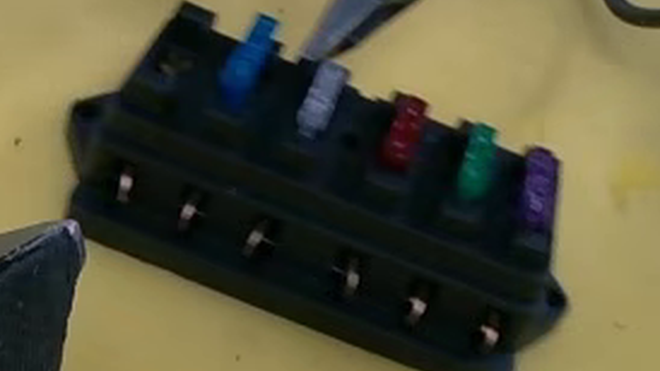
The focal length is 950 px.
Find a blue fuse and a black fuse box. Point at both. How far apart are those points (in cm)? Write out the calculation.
Blue fuse: pixel (242, 73), depth ≈ 19.3 cm
Black fuse box: pixel (369, 251), depth ≈ 18.9 cm
Gap in the image plane ≈ 4.4 cm
Depth gap = 19.3 − 18.9 = 0.4 cm
Total distance = √(gap in the image plane² + depth gap²) = √(4.4² + 0.4²) = 4.4 cm
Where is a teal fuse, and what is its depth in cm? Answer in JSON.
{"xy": [475, 169], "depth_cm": 19.7}
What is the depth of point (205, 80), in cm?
19.6
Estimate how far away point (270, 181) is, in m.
0.19
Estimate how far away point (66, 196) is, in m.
0.20
